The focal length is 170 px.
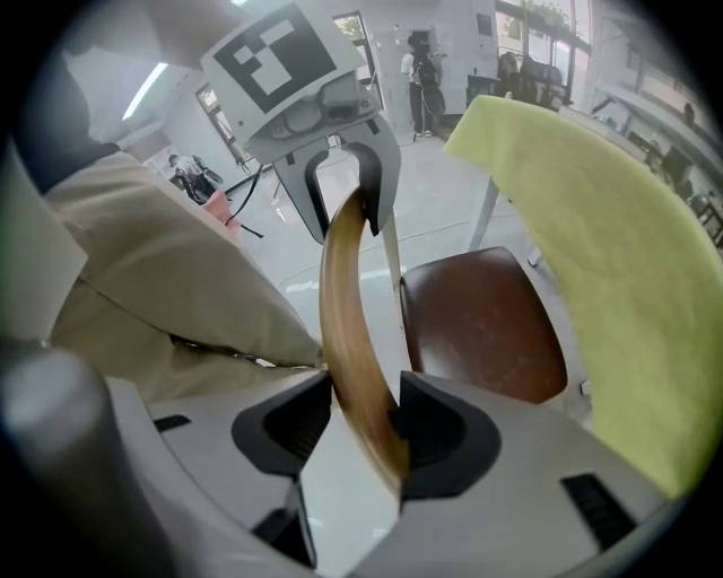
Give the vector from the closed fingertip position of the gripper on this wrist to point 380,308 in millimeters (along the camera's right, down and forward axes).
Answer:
(91, 49, 801)

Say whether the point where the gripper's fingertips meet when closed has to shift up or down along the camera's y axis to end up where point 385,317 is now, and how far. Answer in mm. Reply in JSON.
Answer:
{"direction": "down", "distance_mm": 93}

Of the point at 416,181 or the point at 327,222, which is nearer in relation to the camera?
the point at 327,222

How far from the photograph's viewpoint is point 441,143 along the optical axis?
1.84 m

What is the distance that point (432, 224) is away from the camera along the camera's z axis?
3.647 feet

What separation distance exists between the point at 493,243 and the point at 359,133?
115.3 cm

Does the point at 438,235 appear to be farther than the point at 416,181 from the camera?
No

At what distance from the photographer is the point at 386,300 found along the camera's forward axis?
3.016ft

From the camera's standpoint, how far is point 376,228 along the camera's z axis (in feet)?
0.57

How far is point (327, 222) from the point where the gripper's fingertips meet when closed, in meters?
0.14

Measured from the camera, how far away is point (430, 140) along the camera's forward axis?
1.95 m

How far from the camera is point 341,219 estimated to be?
15.0 centimetres

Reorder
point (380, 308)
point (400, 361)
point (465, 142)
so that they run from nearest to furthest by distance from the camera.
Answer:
point (465, 142) < point (400, 361) < point (380, 308)

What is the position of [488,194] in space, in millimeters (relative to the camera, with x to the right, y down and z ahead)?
(381, -293, 417)

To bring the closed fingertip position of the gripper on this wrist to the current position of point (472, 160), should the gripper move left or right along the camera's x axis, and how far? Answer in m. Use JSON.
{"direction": "right", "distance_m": 0.296}

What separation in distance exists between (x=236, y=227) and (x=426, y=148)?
2.45 meters

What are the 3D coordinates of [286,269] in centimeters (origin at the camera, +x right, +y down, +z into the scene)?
(-59.7, -15.7, 123.4)

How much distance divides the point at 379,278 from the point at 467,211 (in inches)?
33.99

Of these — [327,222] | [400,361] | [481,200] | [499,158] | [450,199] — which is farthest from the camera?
[450,199]

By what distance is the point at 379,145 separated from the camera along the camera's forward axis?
0.12 meters

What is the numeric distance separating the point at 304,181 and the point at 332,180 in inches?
85.20

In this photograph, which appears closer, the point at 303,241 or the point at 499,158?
the point at 499,158

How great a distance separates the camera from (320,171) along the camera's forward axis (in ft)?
6.94

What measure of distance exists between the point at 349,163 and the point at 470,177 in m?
1.56

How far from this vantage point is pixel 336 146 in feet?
8.72

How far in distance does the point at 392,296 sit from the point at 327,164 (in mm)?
2428

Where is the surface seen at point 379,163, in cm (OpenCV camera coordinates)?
(1.3, -11.2, 13.1)
